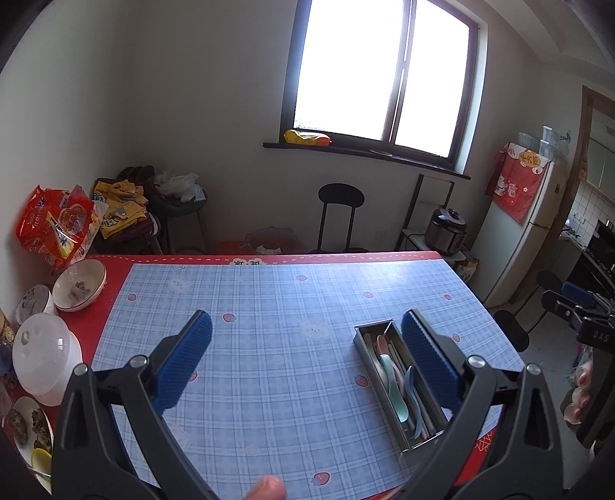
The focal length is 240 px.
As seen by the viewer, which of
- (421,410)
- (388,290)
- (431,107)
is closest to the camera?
(421,410)

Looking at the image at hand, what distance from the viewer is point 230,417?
30.6cm

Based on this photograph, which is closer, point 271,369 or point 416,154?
point 271,369

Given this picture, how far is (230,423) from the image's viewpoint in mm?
296

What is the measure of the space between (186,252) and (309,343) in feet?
3.722

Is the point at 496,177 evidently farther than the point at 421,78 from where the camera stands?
Yes

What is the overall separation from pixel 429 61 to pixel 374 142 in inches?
31.86

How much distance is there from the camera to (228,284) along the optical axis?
574 millimetres

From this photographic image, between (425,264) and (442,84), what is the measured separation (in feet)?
4.843

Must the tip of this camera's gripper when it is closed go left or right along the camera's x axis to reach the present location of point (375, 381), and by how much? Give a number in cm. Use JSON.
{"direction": "right", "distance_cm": 12.9}

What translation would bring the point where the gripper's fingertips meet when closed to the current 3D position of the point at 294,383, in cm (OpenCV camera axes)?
(-2.4, 21.6, 25.3)

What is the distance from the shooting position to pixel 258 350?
17.03 inches

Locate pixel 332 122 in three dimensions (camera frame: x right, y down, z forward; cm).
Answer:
(15.2, -76.0, 129.7)

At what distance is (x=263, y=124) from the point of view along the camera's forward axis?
3.641 feet

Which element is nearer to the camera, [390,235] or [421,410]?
[421,410]

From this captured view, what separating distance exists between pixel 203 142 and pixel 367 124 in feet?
3.277

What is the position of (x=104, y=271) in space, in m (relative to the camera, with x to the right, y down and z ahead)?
(-0.551, 0.066, 0.465)

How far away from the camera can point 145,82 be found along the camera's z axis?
0.791 meters

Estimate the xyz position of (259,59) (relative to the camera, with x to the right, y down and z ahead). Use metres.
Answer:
(-0.242, -0.950, 0.907)

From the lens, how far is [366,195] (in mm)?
1470

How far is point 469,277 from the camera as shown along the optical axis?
169.7 cm

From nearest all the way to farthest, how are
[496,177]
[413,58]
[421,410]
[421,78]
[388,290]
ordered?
[421,410]
[388,290]
[413,58]
[421,78]
[496,177]

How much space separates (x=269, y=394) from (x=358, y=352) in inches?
7.96

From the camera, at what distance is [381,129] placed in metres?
1.375

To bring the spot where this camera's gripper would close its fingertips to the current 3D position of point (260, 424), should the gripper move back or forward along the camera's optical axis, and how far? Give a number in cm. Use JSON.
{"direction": "forward", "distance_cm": 17.6}

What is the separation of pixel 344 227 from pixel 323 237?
15.3 centimetres

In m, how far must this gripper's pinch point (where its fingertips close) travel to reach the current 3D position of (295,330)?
0.387
